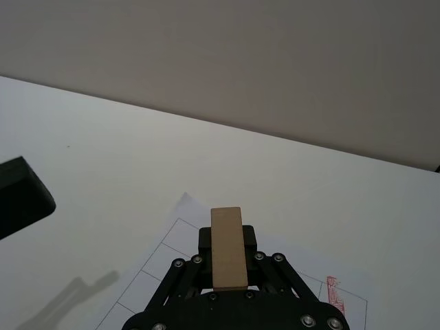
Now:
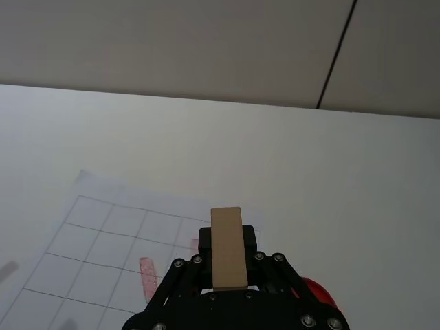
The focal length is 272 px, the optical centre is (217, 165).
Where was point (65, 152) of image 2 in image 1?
[170, 172]
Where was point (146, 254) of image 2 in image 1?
hidden
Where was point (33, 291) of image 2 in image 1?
[125, 308]
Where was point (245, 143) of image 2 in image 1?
[355, 197]
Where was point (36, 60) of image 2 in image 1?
[158, 85]
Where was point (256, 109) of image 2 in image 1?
[368, 162]
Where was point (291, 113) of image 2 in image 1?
[410, 173]
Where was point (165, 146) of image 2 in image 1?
[267, 184]
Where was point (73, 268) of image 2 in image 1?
hidden
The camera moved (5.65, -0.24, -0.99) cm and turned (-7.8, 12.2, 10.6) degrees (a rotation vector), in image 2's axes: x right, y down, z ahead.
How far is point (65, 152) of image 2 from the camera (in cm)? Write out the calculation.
Match in image 1: (170, 172)
Lens distortion: small
Without the rotation = (170, 172) rotated by (7.8, -12.2, -10.6) degrees = (106, 149)
Disparity in x = 106 - 65 = 41 px
Pixels from centre = 106 - 217 = -111 px
Depth = (focal length · move right - pixels from centre · move ahead) / disparity = (272 · 5.65 - (-111) · (-0.99)) / 41 = (1536.8 - 109.89) / 41 = 1426.91 / 41 = 34.8 cm
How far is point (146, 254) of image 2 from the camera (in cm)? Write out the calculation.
Match in image 1: hidden, so can't triangulate
Estimated depth ≈ 26.8 cm
